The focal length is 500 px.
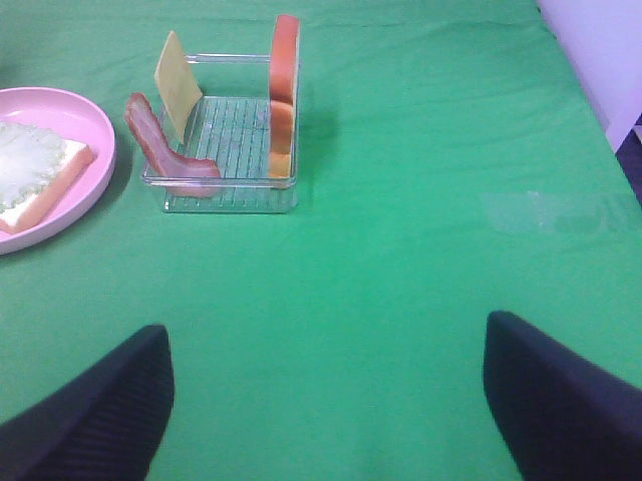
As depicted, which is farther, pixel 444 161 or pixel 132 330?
pixel 444 161

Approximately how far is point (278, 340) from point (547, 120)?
0.38 m

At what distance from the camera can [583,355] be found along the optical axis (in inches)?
14.75

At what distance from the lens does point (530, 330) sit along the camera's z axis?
10.7 centimetres

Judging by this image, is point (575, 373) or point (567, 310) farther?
point (567, 310)

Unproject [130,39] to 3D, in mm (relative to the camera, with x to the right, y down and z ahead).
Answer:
(-236, -228, 628)

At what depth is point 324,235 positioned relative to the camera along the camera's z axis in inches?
17.38

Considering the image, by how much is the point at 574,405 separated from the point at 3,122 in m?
0.56

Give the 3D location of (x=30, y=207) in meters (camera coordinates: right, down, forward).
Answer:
(-0.245, -0.013, 0.428)

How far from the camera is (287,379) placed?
14.10 inches

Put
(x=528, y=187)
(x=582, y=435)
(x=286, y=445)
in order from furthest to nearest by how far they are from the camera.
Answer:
(x=528, y=187) > (x=286, y=445) > (x=582, y=435)

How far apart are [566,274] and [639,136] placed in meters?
0.24

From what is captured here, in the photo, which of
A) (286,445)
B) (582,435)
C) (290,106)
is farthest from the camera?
(290,106)

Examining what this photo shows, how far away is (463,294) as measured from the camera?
0.41m

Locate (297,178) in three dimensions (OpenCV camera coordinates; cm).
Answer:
(-2.3, -4.3, 48.6)

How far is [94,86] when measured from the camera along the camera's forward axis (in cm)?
56.7

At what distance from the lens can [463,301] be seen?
0.40 metres

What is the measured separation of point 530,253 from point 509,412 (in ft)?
1.17

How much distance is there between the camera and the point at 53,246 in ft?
1.40

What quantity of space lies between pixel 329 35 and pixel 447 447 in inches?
19.93

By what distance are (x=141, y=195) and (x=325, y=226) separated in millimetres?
173

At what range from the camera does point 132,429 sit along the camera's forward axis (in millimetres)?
97

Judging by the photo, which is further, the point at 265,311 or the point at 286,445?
the point at 265,311
